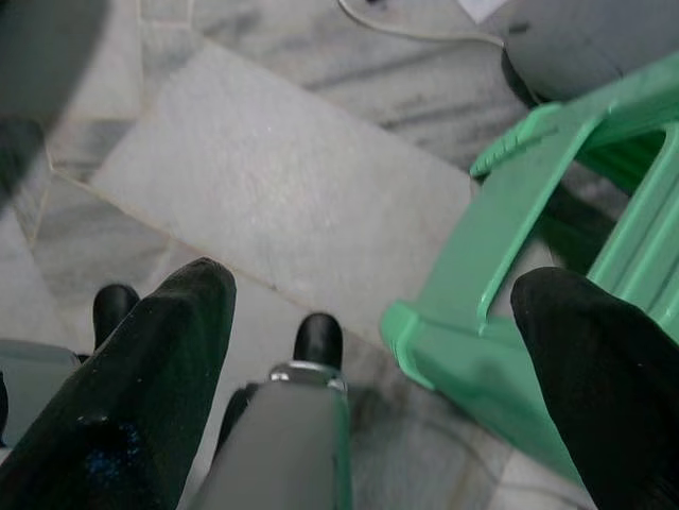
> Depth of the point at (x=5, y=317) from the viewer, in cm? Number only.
61.7
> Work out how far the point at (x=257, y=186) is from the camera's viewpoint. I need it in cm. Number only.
64.6
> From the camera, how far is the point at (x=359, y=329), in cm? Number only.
63.6
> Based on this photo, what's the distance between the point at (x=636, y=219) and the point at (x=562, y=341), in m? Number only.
0.306
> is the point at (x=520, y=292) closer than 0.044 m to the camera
nope
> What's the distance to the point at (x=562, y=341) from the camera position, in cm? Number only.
8.0
